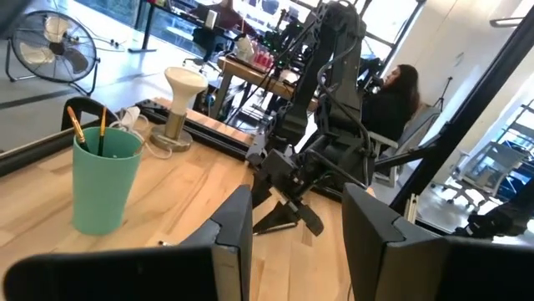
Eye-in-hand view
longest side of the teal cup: 14.5 cm
